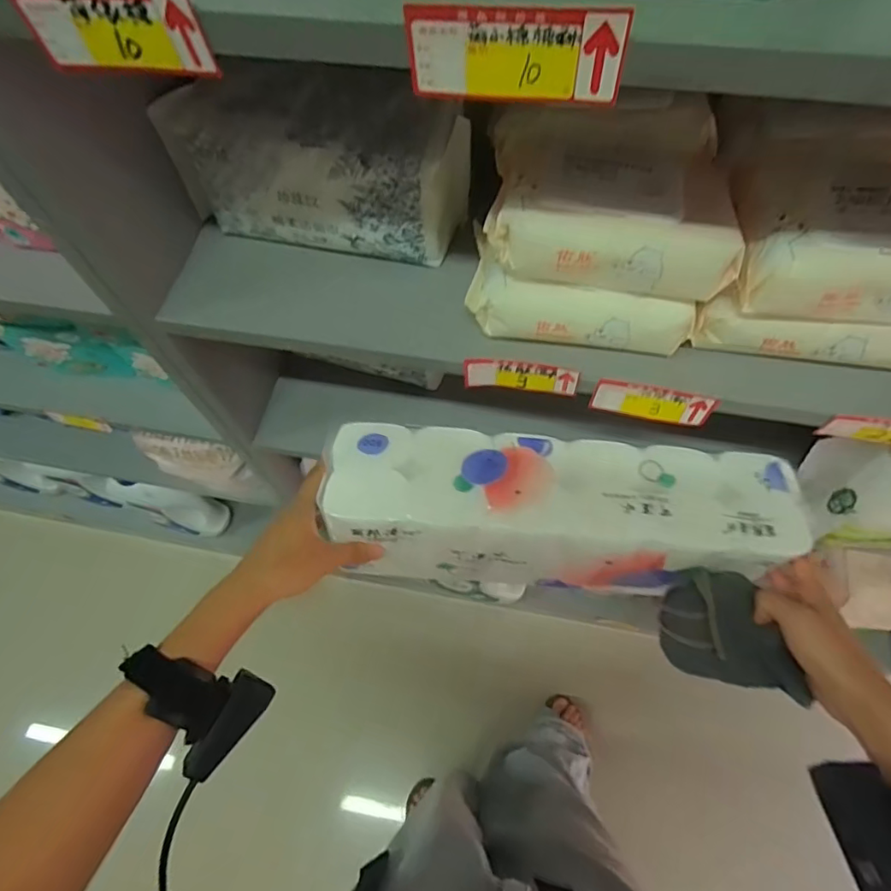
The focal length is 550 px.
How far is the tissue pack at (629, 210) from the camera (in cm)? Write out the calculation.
Endpoints: (482, 231), (740, 231)
Physical size ≈ 17.8 cm
Size in the image = 740 - 482 = 258 px
Distance = focal length × physical size / size in the image = 550 × 17.8 / 258 = 37.9 cm
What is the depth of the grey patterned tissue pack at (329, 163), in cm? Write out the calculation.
Endpoints: (148, 116), (470, 169)
Physical size ≈ 26.6 cm
Size in the image = √((470 - 148)² + (169 - 116)²) = 326 px
Distance = focal length × physical size / size in the image = 550 × 26.6 / 326 = 44.9 cm
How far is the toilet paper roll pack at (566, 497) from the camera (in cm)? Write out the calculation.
Endpoints: (317, 497), (811, 529)
Physical size ≈ 43.7 cm
Size in the image = √((811 - 317)² + (529 - 497)²) = 495 px
Distance = focal length × physical size / size in the image = 550 × 43.7 / 495 = 48.6 cm
